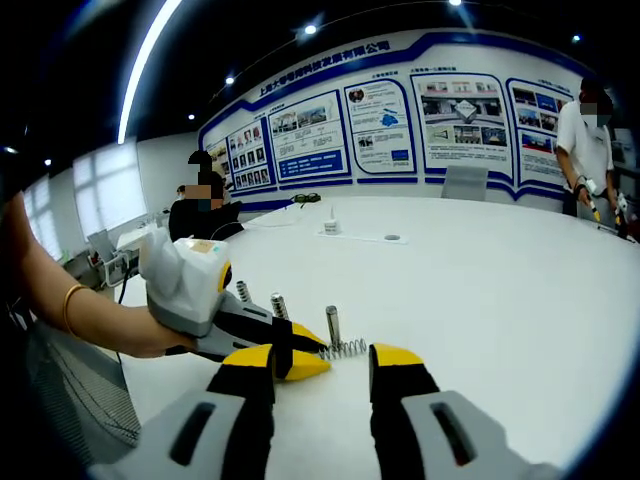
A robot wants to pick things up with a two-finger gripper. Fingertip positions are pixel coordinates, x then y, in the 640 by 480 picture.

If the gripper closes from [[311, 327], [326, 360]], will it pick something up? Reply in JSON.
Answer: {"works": false, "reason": "slips"}

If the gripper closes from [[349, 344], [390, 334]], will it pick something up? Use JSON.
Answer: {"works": false, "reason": "misses"}

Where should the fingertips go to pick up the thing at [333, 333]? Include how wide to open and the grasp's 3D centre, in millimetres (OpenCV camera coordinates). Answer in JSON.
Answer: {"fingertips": [[323, 331], [346, 329]], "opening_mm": 25, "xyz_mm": [12, 90, 214]}

